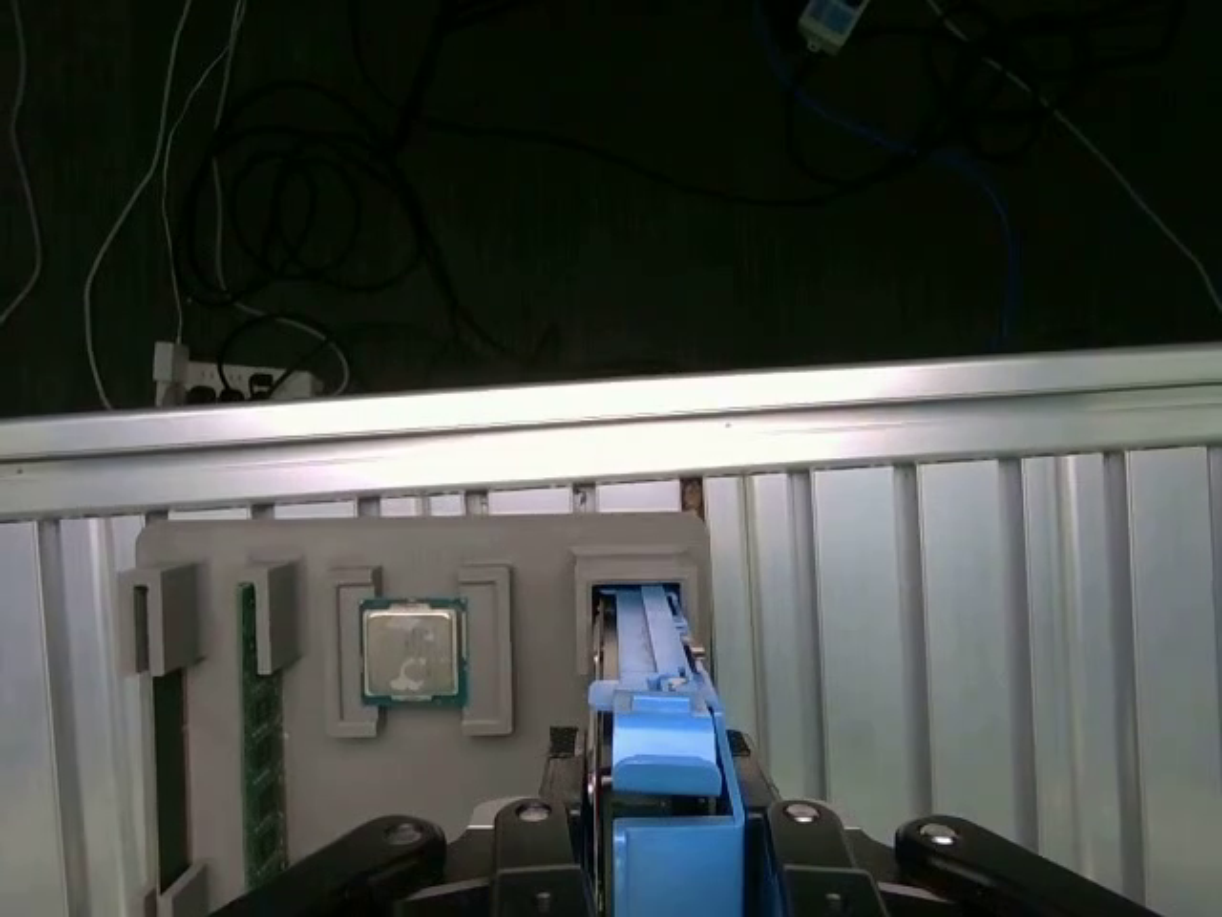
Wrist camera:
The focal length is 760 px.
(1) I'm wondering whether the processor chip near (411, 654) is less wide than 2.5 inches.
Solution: Yes
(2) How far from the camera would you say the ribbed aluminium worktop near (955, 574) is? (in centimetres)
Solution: 28.5 centimetres
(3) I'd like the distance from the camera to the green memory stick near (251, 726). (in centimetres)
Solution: 25.5 centimetres
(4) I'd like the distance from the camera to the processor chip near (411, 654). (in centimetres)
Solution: 26.3 centimetres
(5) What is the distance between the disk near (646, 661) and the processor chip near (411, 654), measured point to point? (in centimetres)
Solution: 12.0 centimetres
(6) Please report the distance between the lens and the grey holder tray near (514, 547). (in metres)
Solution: 0.276 metres
